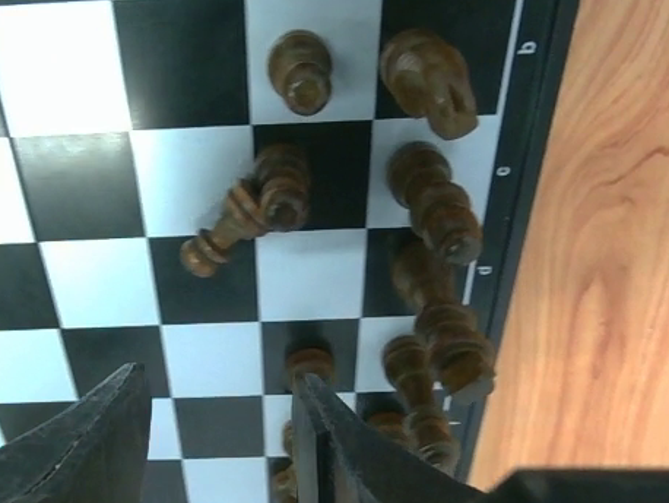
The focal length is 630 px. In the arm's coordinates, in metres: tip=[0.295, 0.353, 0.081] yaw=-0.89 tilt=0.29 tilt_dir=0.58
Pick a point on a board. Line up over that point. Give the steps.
Board: pixel (10, 111)
Going straight down, the gripper lands at: (220, 275)
Error right in the picture ≈ -0.052 m
Error up in the picture ≈ 0.050 m
Picture right, in the arm's axes = (cos(yaw), sin(yaw)) = (cos(-0.89), sin(-0.89)) = (0.629, -0.777)
Picture up, in the arm's axes = (-sin(yaw), cos(yaw)) = (0.777, 0.629)
Move = error right × picture right + error up × picture up = -0.052 × (0.629, -0.777) + 0.050 × (0.777, 0.629) = (0.006, 0.072) m
Target = tip + move = (0.295, 0.353) + (0.006, 0.072) = (0.301, 0.425) m
Length of the move = √(0.006² + 0.072²) = 0.072 m
Lined up before moving (within 0.02 m)? 0.072 ≥ 0.02, so no
